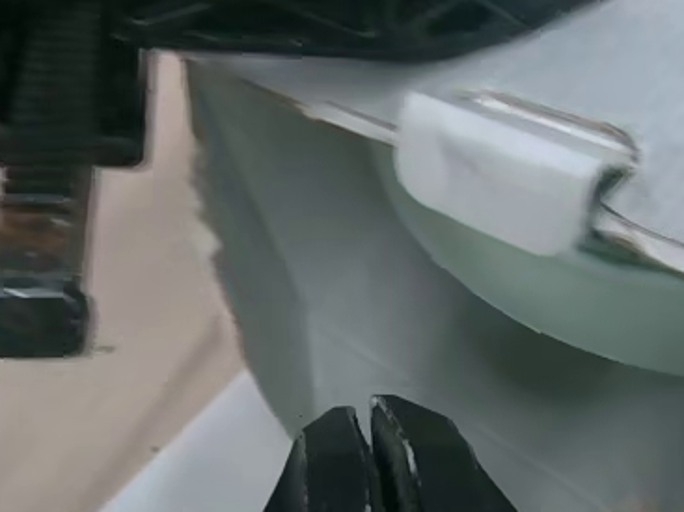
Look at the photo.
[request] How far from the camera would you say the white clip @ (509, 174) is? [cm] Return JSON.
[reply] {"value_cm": 9.8}
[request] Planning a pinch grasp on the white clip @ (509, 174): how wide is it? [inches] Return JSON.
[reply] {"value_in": 0.7}
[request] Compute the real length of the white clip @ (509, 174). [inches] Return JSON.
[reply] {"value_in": 1.2}
